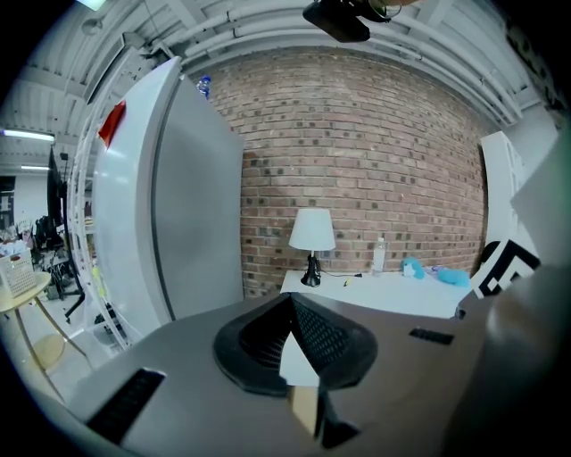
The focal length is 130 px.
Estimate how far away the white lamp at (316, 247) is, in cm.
55.9
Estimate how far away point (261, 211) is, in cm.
77.7
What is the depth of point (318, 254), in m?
0.762
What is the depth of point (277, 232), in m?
0.778
